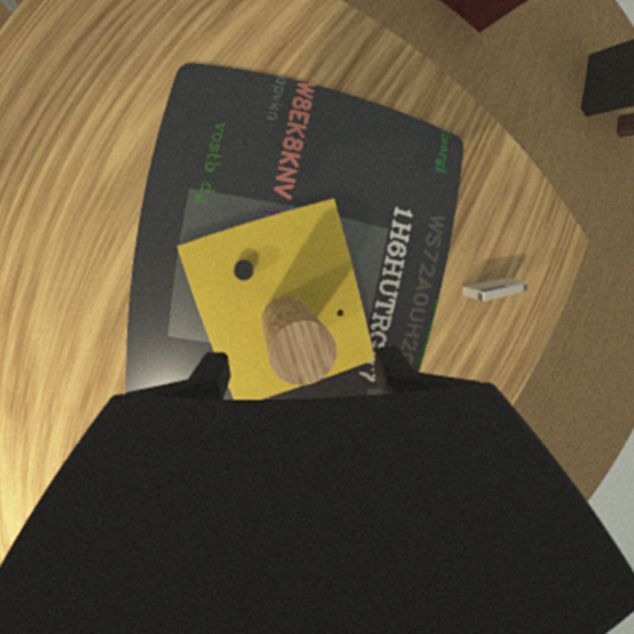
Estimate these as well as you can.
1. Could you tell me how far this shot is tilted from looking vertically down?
19 deg
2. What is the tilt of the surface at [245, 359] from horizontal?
0 deg
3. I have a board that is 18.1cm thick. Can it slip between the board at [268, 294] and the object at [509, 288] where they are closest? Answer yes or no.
no
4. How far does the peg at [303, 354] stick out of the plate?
6.4cm
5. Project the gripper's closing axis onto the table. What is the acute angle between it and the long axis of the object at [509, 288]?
6 deg
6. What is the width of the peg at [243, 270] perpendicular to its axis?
1.3cm
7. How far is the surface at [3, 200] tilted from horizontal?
0 deg
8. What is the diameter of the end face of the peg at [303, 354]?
3.3cm
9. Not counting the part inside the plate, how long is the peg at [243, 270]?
0.8cm
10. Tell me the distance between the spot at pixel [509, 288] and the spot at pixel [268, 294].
19.3cm
